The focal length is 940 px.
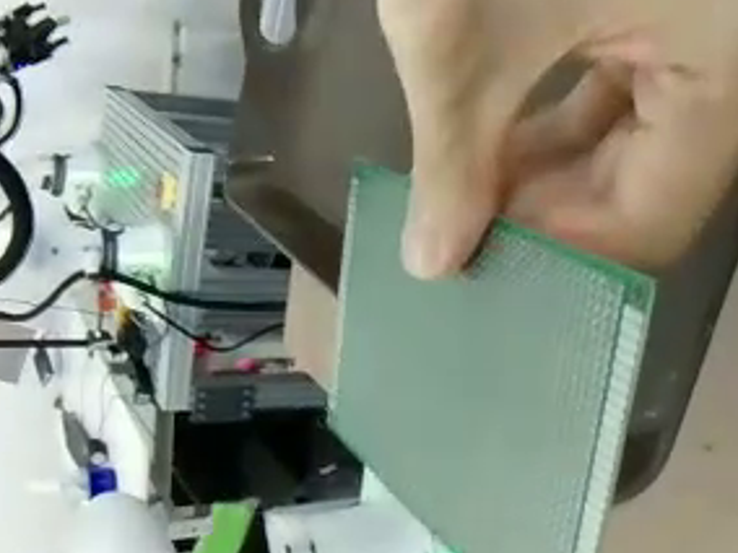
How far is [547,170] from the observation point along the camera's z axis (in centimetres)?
20.1

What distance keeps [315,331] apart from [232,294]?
107.8cm

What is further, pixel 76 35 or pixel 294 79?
pixel 76 35

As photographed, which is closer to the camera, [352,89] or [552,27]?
[552,27]

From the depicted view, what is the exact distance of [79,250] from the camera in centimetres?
195.6

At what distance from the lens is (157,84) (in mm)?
3039

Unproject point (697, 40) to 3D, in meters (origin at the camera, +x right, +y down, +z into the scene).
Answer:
(0.058, -0.043, 0.157)

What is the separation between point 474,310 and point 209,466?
2.605 meters

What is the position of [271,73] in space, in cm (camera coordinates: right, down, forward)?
(-6.2, -12.5, 57.2)

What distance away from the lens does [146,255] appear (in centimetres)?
194.0

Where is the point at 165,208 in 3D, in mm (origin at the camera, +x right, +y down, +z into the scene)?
(-441, -143, 1980)

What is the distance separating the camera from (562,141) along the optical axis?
0.203 meters

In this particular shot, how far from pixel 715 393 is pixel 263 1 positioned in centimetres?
36.8

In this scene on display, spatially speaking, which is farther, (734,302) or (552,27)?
(734,302)

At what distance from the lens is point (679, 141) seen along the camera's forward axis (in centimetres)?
16.9

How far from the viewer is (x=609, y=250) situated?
0.610 feet

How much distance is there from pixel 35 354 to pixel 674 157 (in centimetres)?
313.7

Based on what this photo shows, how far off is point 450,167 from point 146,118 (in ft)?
6.845

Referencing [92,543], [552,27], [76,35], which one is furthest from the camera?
[76,35]

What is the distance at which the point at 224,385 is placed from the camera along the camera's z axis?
2120 mm

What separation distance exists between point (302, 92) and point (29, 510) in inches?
127.46

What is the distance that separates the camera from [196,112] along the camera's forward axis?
8.021 feet

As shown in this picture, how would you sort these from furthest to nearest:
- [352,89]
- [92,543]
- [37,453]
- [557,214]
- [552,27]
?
[37,453]
[92,543]
[352,89]
[557,214]
[552,27]
